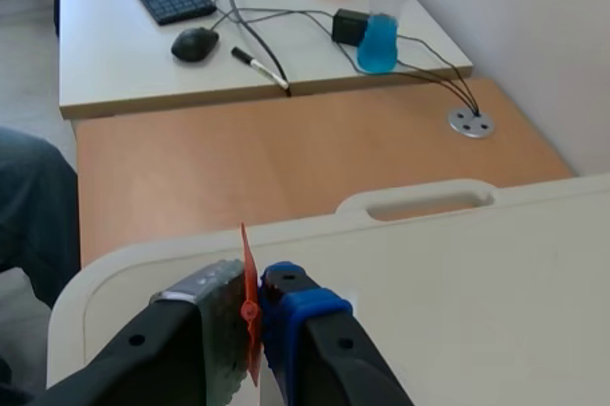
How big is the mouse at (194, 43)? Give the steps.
Physical size ≈ 5.6 cm
Endpoints: (180, 34), (209, 53)
Size in the image = √((209 − 180)² + (53 − 34)²) = 35 px
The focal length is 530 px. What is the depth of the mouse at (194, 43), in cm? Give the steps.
Distance = focal length × physical size ÷ size in the image = 530 × 5.6 ÷ 35 = 84.8 cm
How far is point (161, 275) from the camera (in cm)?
33.4
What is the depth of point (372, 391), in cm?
7.6
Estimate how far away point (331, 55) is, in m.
0.90
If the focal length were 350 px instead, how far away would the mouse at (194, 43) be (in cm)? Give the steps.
Distance = focal length × physical size ÷ size in the image = 350 × 5.6 ÷ 35 = 56.0 cm
